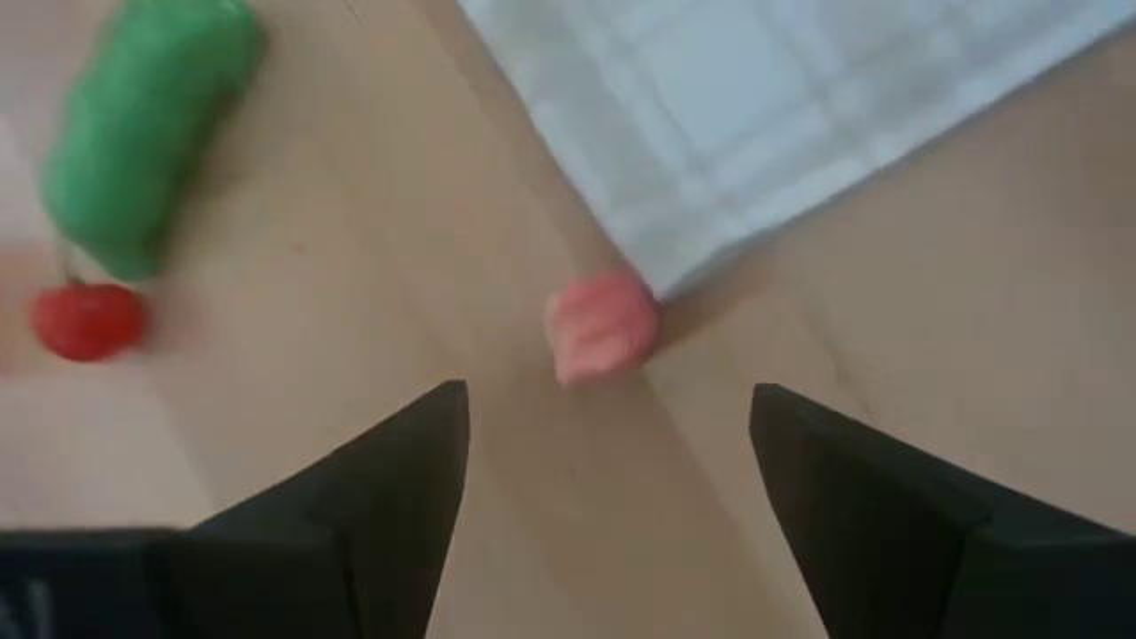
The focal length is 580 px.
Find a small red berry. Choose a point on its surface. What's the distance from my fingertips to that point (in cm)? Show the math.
Where the fingertips would meet: pixel (622, 411), depth ~ 10.9 cm
Small red berry: pixel (89, 316), depth ~ 16.8 cm
Ahead = object depth - fingertip depth = 16.8 - 10.9 = 5.9 cm
Right of the fingertips ~ -15.1 cm
Down from the fingertips ~ -1.7 cm
Straight-line distance = sqrt(ahead**2 + right**2 + down**2) = sqrt(5.9**2 + (-15.1)**2 + (-1.7)**2) = 16.3 cm
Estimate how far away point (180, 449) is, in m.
0.18
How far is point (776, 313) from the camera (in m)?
0.15
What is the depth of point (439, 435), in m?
0.08
